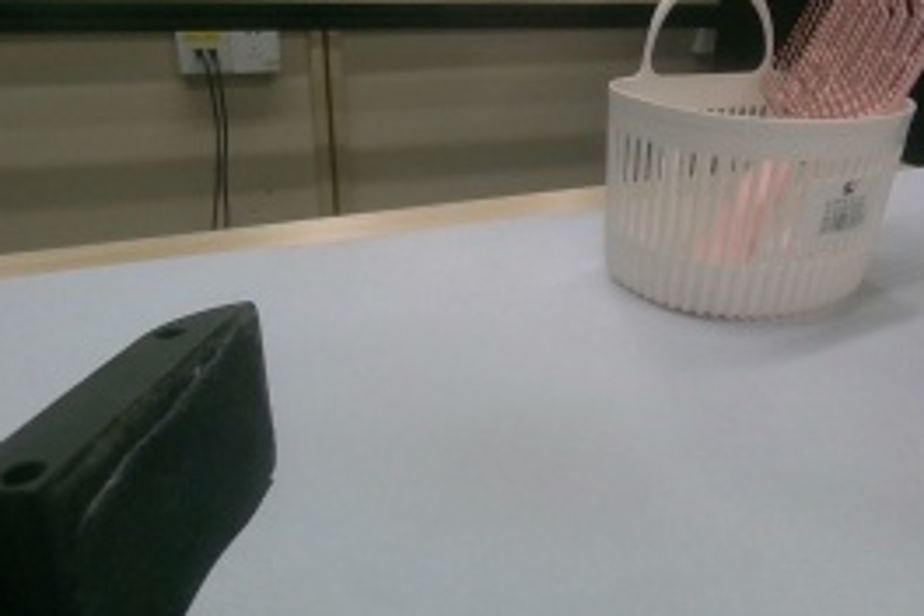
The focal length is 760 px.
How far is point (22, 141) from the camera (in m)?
1.25
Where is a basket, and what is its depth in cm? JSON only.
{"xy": [747, 190], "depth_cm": 33.8}
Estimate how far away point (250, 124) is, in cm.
140.5
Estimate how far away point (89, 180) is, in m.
1.32
